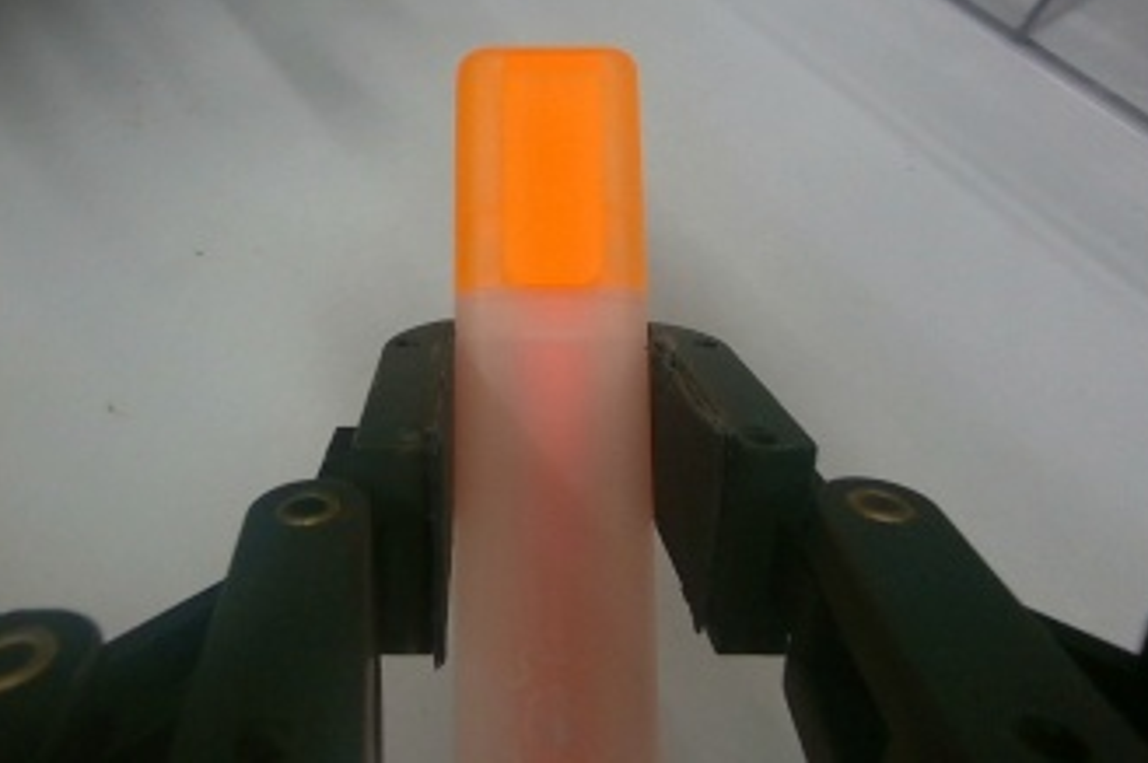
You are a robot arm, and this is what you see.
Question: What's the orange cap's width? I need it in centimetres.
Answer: 2.3

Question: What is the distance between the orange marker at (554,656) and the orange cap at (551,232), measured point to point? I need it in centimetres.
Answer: 4.9

